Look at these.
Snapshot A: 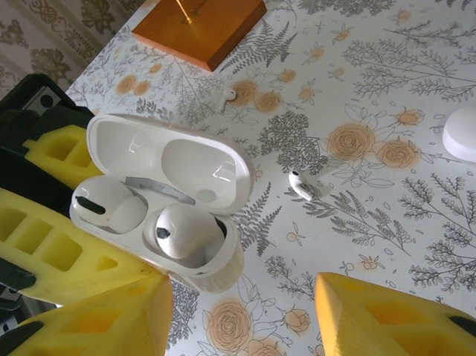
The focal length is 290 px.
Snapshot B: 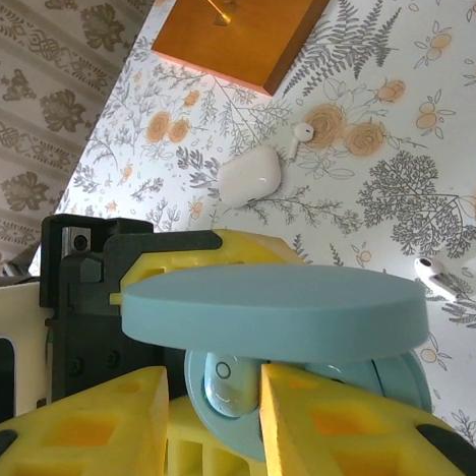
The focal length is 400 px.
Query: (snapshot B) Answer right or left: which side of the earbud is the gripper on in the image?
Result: left
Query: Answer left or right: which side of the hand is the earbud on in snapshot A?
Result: left
